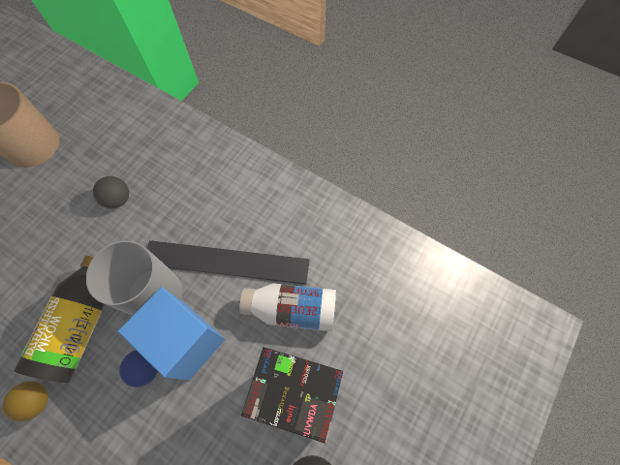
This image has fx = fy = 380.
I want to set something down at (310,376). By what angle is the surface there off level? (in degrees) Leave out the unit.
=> 0
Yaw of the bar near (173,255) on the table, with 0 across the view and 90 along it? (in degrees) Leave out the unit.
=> 7
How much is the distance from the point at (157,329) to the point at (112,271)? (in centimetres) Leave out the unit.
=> 10.1
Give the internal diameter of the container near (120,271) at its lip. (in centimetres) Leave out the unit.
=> 6.4
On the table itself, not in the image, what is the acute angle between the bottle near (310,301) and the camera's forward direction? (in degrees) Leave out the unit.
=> 83
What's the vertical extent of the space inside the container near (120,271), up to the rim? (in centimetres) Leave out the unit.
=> 9.1
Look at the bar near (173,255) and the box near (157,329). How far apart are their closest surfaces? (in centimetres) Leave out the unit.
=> 4.2
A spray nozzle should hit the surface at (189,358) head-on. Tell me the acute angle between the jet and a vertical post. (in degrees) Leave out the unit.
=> 90
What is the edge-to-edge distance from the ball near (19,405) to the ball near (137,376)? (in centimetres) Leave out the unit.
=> 8.1
